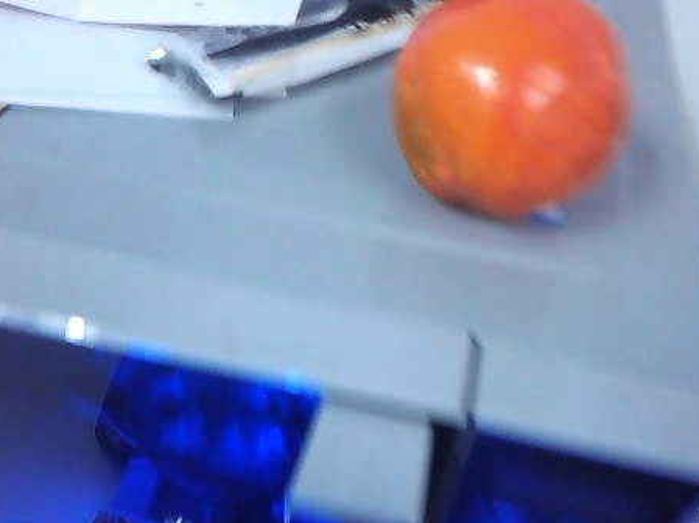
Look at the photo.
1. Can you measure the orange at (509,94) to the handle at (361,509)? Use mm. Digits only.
121
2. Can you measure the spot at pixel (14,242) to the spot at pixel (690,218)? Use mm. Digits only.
235
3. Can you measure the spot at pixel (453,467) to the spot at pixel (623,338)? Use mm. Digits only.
67
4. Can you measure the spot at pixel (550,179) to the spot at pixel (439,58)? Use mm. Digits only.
49
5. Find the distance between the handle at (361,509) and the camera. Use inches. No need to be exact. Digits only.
7
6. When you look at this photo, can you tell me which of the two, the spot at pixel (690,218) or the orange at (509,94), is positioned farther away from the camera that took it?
spot at pixel (690,218)
